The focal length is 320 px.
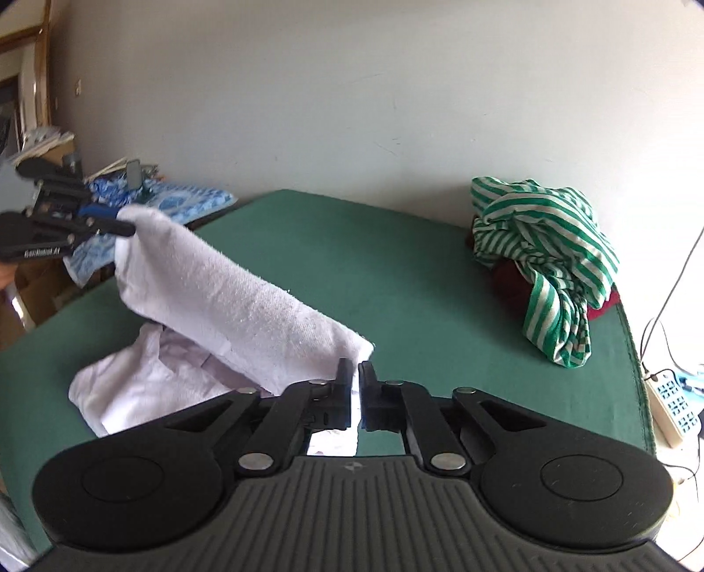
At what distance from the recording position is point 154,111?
877mm

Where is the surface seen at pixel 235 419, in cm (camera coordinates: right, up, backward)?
(-2.9, -3.2, -7.2)

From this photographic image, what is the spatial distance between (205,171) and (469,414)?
1032 mm

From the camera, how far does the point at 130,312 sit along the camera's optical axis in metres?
0.35

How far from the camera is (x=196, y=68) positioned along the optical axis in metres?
0.72

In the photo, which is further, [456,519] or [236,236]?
[236,236]

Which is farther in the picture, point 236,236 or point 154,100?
point 154,100

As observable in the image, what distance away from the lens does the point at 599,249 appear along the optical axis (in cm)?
32.3

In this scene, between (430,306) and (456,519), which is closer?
(456,519)

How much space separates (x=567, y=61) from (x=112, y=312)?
81.8 centimetres

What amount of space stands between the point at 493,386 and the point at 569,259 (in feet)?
0.67

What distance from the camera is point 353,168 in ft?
2.26

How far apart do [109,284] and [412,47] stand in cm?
67.4

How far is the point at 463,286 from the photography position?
1.475 ft

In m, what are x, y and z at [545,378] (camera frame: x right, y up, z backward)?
(0.211, -0.100, -0.308)

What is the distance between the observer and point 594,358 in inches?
12.94

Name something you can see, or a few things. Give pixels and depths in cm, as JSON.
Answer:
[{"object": "striped garment", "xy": [545, 246], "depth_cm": 38.3}]

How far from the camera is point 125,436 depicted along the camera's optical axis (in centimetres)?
5.5
